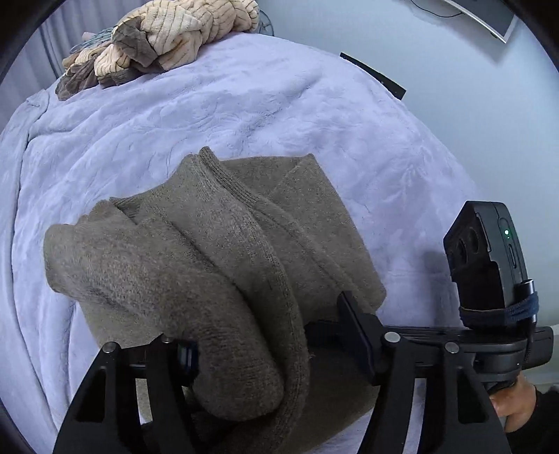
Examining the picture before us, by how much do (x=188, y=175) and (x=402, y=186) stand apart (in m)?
0.20

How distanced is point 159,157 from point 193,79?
0.527 ft

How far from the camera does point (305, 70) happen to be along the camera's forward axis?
0.783 ft

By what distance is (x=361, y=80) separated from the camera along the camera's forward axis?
0.837 feet

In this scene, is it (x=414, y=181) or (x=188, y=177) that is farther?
(x=414, y=181)

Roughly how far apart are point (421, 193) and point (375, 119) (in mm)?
103

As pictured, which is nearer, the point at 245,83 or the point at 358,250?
the point at 358,250

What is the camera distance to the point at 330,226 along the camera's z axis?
0.17 m

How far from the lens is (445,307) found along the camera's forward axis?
0.16 meters

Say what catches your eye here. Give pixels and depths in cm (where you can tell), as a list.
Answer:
- olive-brown knit sweater (224, 265)
- lavender blanket (175, 112): 19.5 cm

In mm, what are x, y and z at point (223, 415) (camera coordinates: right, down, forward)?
(-27, 82, 73)

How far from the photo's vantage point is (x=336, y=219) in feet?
0.56

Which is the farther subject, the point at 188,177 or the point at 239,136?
the point at 239,136

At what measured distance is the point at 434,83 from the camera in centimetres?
47.4

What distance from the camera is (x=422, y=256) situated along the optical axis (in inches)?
7.08

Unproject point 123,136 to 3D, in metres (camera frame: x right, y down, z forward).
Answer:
(-0.187, -0.122, 0.183)

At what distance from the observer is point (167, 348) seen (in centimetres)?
6.9

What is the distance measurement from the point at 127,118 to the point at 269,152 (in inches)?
8.27
